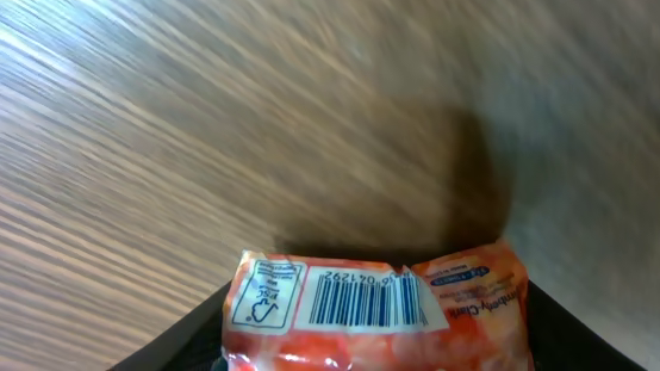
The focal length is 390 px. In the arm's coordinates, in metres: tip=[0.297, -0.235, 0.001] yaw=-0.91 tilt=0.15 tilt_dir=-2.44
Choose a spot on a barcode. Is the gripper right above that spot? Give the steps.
Barcode: pixel (362, 298)
Where the gripper would land: (378, 257)
Offset right in the picture ≈ -0.003 m
Offset up in the picture ≈ 0.017 m, after correcting for the viewing angle (in raw pixels, the point is below the landing spot)
Picture right, in the arm's axes = (cos(yaw), sin(yaw)) = (cos(-0.91), sin(-0.91)) = (0.614, -0.790)
Picture up, in the arm's axes = (-sin(yaw), cos(yaw)) = (0.790, 0.614)
Move = offset right × picture right + offset up × picture up = -0.003 × (0.614, -0.790) + 0.017 × (0.790, 0.614) = (0.012, 0.013) m
Target = tip + move = (0.297, -0.235) + (0.012, 0.013) = (0.309, -0.222) m
Length of the move = √(0.012² + 0.013²) = 0.018 m
Lined up (within 0.02 m)? 0.018 < 0.02, so yes
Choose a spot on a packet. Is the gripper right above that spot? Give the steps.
Packet: pixel (381, 322)
Where the gripper would land: (378, 257)
Offset right in the picture ≈ 0.001 m
Offset up in the picture ≈ 0.017 m, after correcting for the viewing angle (in raw pixels, the point is below the landing spot)
Picture right, in the arm's axes = (cos(yaw), sin(yaw)) = (cos(-0.91), sin(-0.91)) = (0.614, -0.790)
Picture up, in the arm's axes = (-sin(yaw), cos(yaw)) = (0.790, 0.614)
Move = offset right × picture right + offset up × picture up = 0.001 × (0.614, -0.790) + 0.017 × (0.790, 0.614) = (0.014, 0.010) m
Target = tip + move = (0.297, -0.235) + (0.014, 0.010) = (0.311, -0.225) m
Length of the move = √(0.014² + 0.010²) = 0.017 m
Lined up (within 0.02 m)? 0.017 < 0.02, so yes
